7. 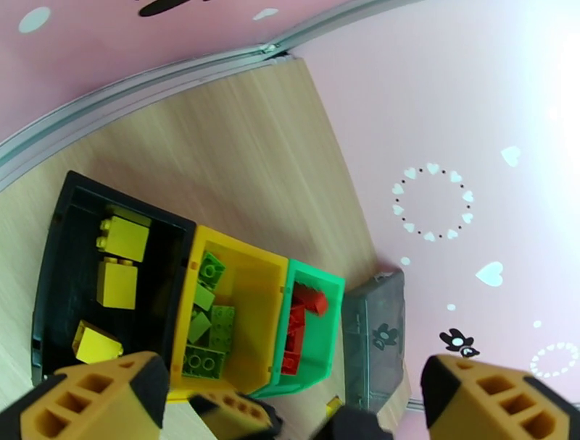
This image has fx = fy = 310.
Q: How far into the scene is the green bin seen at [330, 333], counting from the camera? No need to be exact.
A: Around 395 millimeters.
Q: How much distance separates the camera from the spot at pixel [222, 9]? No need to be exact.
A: About 256 millimeters.
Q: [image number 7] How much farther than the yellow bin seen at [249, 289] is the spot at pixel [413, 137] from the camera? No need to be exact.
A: It's 151 millimeters farther away.
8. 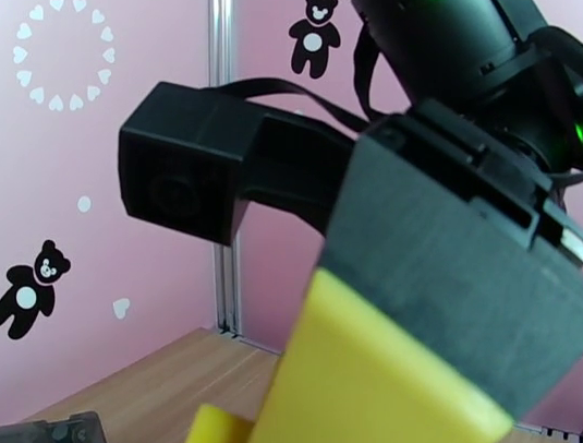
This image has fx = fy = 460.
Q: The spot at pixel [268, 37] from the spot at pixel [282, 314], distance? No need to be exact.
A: Around 509 millimeters, point to point.
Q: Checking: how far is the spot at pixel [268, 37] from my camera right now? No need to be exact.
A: About 759 millimeters from the camera.
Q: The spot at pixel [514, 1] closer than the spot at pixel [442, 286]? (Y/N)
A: N.
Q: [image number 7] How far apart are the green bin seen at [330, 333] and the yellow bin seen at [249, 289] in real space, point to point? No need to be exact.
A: Approximately 134 millimeters.
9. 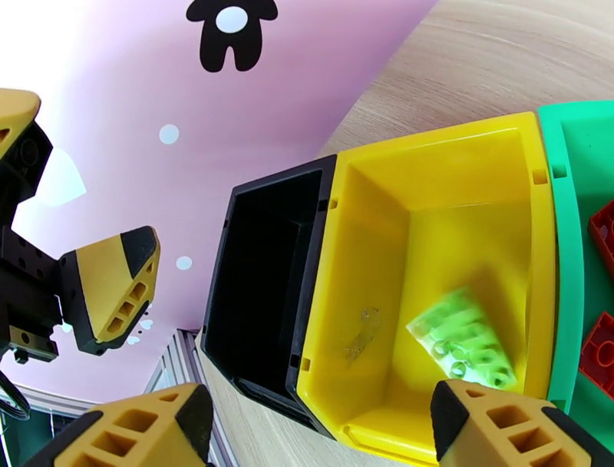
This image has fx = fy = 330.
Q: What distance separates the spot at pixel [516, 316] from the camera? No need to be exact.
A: 159 millimeters or so.
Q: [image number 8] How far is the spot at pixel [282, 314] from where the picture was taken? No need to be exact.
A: 862 millimeters or so.
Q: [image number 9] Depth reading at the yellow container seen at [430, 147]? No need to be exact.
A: Somewhere near 150 millimeters.
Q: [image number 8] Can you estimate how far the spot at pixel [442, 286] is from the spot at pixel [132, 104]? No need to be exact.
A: My estimate is 694 millimeters.
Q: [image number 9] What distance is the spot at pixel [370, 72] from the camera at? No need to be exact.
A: 366 millimeters from the camera.
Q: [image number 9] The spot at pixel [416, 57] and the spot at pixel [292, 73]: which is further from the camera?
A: That's the spot at pixel [292, 73].
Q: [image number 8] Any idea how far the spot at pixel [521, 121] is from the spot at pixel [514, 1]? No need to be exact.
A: Roughly 49 millimeters in a straight line.
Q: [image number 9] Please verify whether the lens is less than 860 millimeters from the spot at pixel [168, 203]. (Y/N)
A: Y.
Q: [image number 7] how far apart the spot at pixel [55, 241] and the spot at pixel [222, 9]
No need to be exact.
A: Roughly 275 millimeters.
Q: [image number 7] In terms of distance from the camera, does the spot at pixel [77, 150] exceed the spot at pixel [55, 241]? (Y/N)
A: Y.
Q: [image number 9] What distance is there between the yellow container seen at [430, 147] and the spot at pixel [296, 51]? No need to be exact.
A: Close to 246 millimeters.
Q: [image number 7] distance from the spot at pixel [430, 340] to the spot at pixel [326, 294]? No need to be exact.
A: Approximately 514 millimeters.
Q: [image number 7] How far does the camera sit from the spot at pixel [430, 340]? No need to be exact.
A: That's 737 millimeters.
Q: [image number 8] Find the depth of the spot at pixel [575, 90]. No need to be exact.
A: Its depth is about 149 millimeters.
